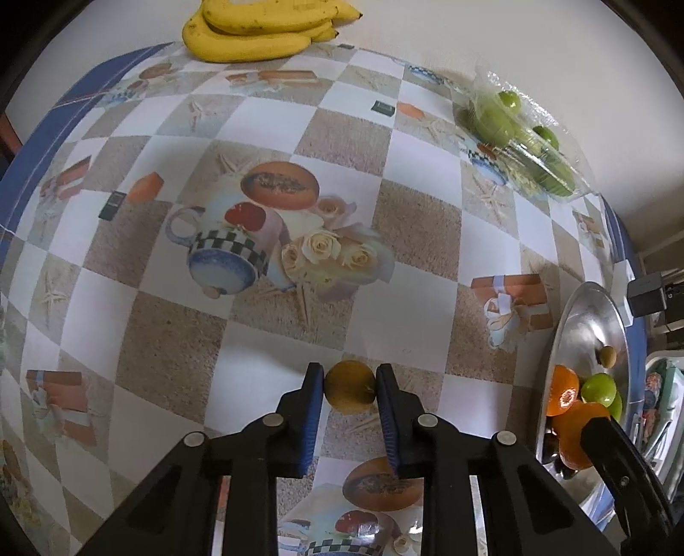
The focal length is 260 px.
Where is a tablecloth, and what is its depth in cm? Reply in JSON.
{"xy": [274, 145], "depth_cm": 16.4}
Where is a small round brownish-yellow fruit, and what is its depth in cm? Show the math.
Position in the image: (351, 392)
Edges: (347, 359), (352, 414)
Size in pixels = √((352 − 347)² + (414 − 359)²) = 55 px
Real size ≈ 2.7 cm
Distance from the camera = focal length × real size / size in pixels = 260 × 2.7 / 55 = 12.8 cm
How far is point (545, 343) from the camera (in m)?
0.179
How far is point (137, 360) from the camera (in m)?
0.117
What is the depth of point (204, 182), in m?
0.148
